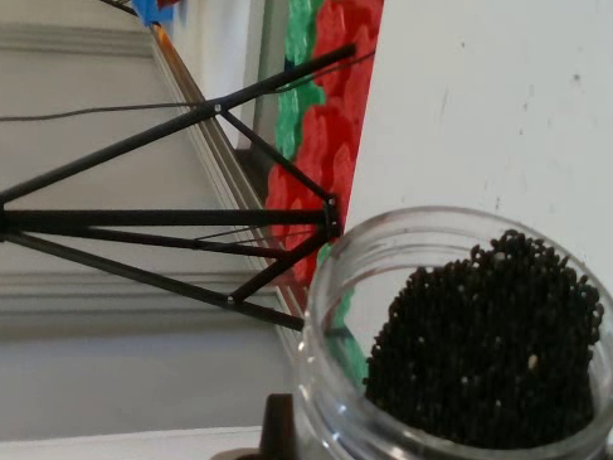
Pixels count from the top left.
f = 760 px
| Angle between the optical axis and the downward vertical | 72 degrees |
